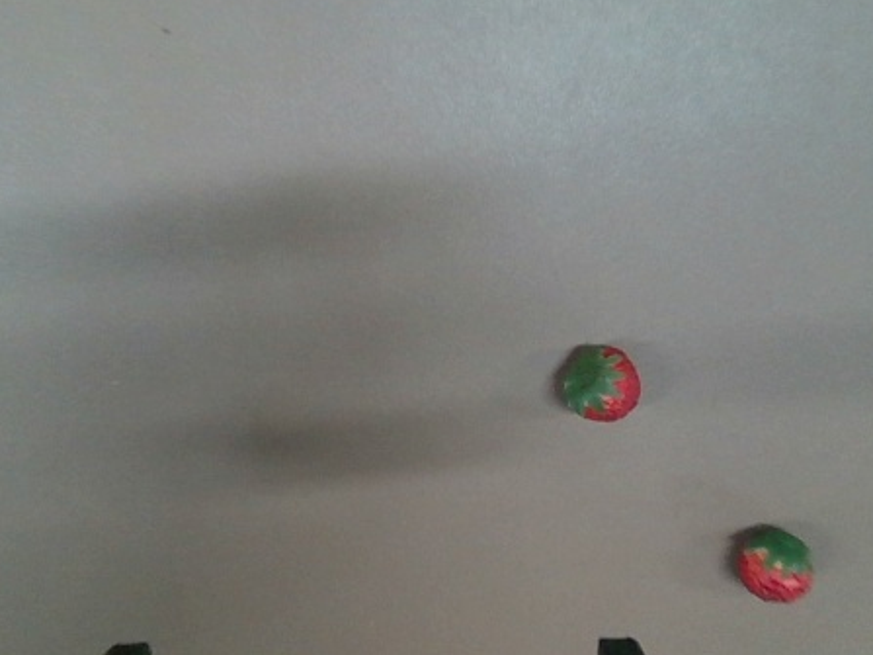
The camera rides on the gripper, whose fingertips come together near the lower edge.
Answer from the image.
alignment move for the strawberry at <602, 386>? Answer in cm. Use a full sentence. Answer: For a straight-on approach to the strawberry at <602, 386>, shift the end effector 8.7 cm right and 3.8 cm up.
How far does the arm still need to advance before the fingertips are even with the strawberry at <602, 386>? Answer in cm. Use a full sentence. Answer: Projected onto the approach axis, the distance from the fingertips to the strawberry at <602, 386> comes to 16.1 cm.
